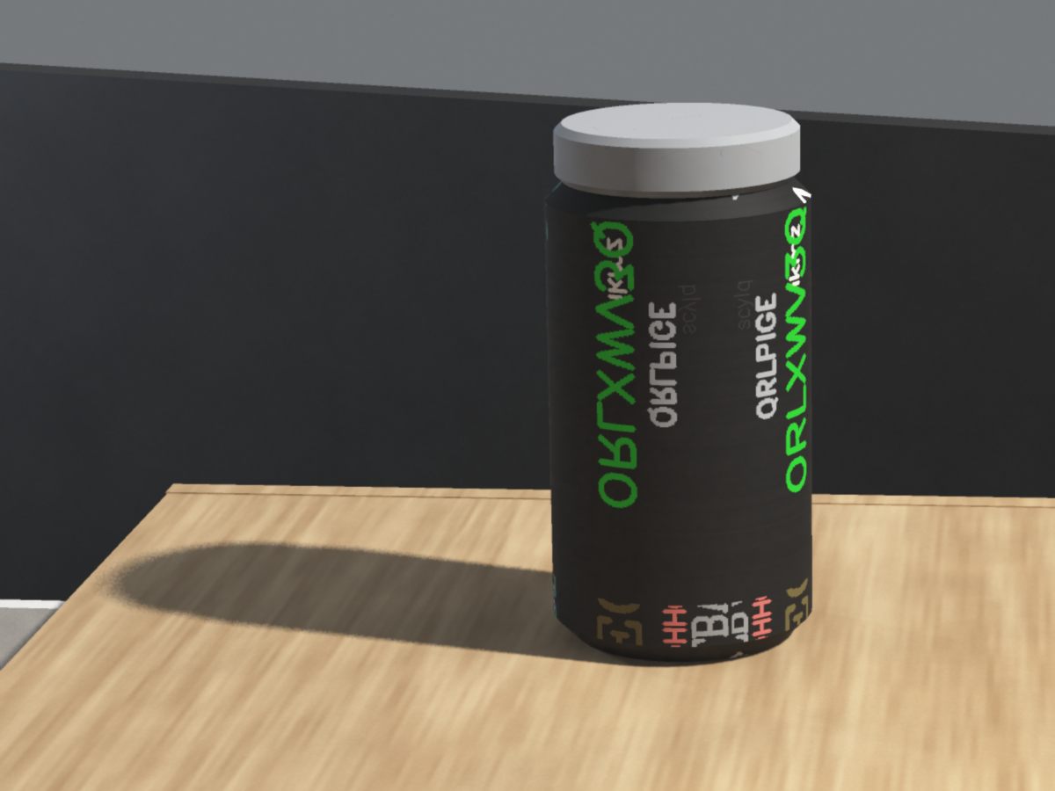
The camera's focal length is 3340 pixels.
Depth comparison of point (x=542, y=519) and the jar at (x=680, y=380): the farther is point (x=542, y=519).
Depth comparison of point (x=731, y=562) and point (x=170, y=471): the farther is point (x=170, y=471).
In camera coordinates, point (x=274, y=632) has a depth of 90.0 centimetres.
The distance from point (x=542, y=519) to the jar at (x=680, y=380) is 16.8 centimetres.
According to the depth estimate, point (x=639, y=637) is 86.2 centimetres from the camera.
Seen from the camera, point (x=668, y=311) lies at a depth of 84.0 centimetres.
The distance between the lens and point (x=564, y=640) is 88.8 centimetres.
